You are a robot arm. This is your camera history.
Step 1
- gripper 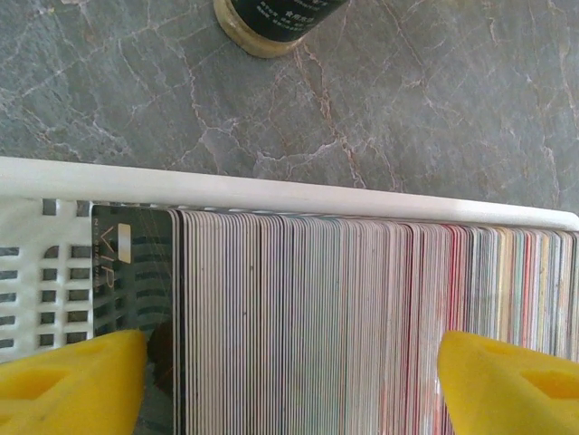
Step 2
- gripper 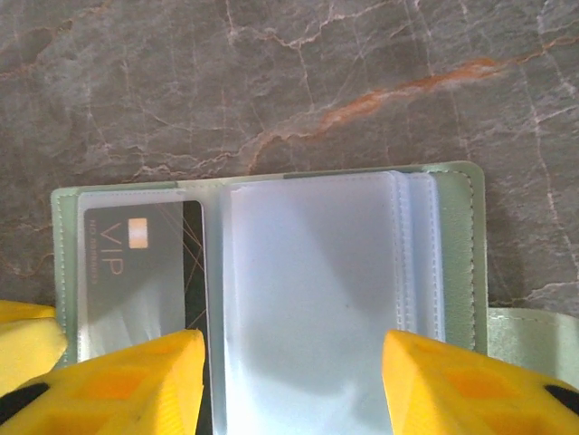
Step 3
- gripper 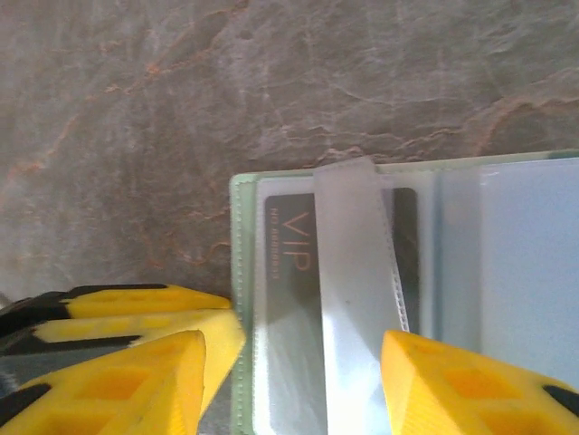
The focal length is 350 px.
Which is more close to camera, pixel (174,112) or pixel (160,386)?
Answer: Pixel (160,386).
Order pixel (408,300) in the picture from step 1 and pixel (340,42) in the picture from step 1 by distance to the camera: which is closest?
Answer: Pixel (408,300) in the picture from step 1.
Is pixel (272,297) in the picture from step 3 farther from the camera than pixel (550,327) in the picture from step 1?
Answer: No.
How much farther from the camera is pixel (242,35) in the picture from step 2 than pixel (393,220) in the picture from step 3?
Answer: 2.7 centimeters.
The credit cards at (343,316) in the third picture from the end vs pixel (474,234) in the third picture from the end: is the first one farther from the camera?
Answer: No.
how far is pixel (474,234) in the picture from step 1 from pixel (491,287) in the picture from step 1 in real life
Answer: ~2.2 centimeters.
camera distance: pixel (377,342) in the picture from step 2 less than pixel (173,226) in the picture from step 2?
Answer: Yes.
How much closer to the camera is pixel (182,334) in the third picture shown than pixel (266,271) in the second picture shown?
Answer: 2.4 centimeters.
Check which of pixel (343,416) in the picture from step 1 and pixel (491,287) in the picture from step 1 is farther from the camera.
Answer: Pixel (491,287) in the picture from step 1.
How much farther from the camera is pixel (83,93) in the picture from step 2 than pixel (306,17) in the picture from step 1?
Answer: 4.1 centimeters.
